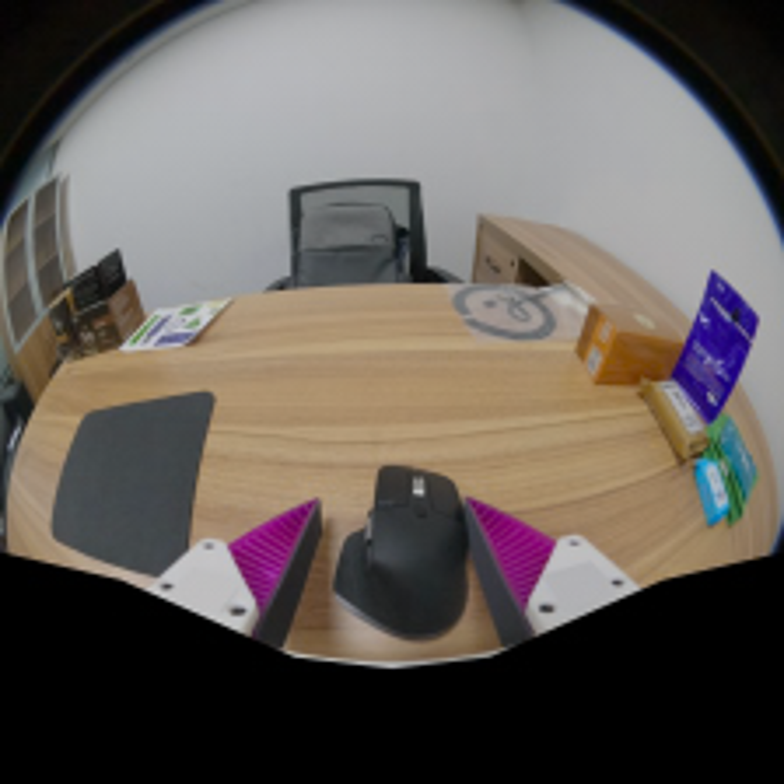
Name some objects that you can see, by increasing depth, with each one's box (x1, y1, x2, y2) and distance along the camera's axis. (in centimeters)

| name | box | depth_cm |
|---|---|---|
| orange cardboard box | [578, 304, 682, 385] | 26.8 |
| white green booklet | [119, 298, 231, 350] | 41.3 |
| gray backpack | [294, 203, 410, 287] | 77.0 |
| black office chair | [266, 178, 462, 290] | 82.9 |
| wooden cabinet | [472, 217, 564, 287] | 88.9 |

